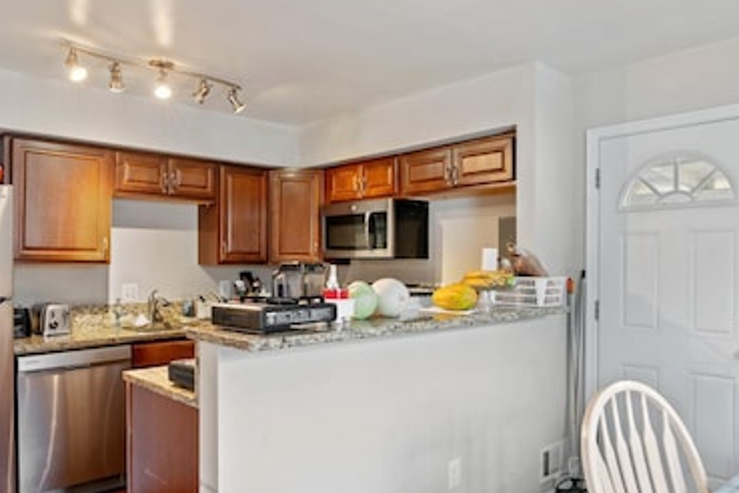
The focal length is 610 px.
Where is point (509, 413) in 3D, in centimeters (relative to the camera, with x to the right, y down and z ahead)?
(66, 79, 285)

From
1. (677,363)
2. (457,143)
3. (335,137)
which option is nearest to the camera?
(677,363)

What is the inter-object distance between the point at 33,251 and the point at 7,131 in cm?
65

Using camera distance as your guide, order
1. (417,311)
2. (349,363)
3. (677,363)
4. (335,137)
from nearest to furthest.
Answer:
(349,363) < (417,311) < (677,363) < (335,137)

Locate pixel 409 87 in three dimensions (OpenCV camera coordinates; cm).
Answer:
(23, -91, 356)

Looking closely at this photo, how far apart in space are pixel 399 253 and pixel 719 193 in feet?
5.96

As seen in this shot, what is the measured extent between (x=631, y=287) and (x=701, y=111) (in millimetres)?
908

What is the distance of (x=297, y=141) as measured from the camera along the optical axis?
14.9 feet

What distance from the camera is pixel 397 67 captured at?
3.21 metres

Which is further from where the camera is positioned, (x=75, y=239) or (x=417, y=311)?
(x=75, y=239)

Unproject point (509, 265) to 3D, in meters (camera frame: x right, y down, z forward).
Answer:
(0.74, 0.10, 3.21)

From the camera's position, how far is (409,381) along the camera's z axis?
231cm

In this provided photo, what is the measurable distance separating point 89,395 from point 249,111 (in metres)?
2.01

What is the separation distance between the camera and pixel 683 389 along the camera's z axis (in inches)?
117

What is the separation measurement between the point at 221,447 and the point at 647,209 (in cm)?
244

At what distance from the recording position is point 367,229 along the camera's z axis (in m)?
4.01

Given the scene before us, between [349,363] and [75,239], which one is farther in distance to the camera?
[75,239]

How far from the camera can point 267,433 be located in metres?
1.86

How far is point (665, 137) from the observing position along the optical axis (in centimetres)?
307

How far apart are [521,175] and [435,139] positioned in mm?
613

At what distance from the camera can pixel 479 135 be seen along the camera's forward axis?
343 cm

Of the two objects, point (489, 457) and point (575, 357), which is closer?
point (489, 457)

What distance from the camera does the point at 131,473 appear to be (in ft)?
7.32
